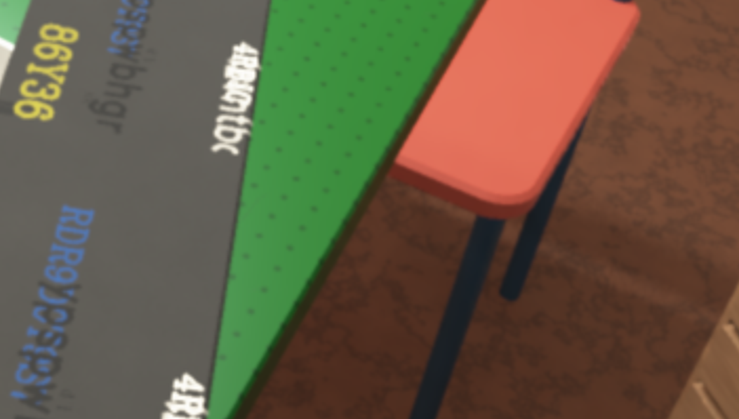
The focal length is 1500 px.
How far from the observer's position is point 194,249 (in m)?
0.271

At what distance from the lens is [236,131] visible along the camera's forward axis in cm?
29.8

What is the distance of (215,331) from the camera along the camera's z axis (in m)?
0.257

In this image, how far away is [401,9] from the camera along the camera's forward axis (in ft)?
2.913
